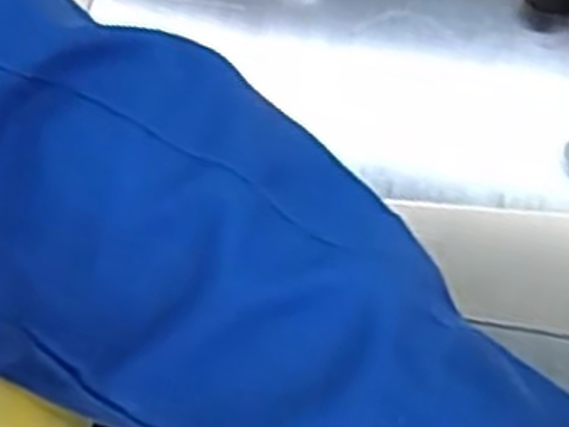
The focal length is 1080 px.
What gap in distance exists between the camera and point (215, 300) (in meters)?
0.278

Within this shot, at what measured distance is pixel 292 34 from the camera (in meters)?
0.410

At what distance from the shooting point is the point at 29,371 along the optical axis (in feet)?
1.029

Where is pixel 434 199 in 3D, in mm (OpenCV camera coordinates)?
(55, -5, 398)

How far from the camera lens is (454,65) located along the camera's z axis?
1.317 feet

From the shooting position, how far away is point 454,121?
1.307ft

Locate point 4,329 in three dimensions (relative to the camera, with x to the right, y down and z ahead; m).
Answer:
(-0.080, 0.033, 0.311)

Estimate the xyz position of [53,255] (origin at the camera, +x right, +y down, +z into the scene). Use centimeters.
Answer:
(-6.4, 1.1, 30.0)

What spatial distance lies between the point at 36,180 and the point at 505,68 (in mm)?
188

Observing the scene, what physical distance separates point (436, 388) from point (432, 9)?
17.9cm

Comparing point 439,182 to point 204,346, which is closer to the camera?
point 204,346

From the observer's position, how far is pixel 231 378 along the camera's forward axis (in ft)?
0.900

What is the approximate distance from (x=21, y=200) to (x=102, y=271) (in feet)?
0.097

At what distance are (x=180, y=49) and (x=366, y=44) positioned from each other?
0.408ft

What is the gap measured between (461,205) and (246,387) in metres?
0.150

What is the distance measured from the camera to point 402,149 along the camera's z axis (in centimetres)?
40.2

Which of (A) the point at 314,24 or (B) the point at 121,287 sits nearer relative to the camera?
(B) the point at 121,287

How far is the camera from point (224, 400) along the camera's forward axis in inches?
10.83

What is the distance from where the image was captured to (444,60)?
1.320ft
